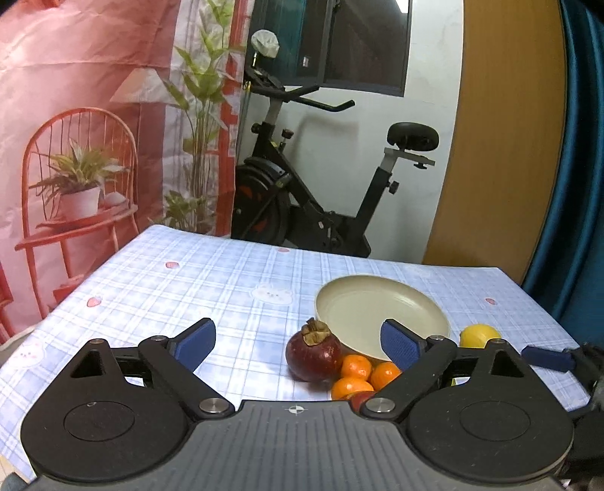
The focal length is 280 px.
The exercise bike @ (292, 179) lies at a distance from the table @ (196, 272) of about 877 mm.
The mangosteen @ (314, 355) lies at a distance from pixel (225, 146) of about 1077 mm.
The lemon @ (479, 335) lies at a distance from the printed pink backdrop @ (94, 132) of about 994 mm.
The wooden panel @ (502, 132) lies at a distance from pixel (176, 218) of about 1122 mm.
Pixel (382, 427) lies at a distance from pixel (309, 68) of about 1776 mm.
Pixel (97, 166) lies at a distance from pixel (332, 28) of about 1444 mm.
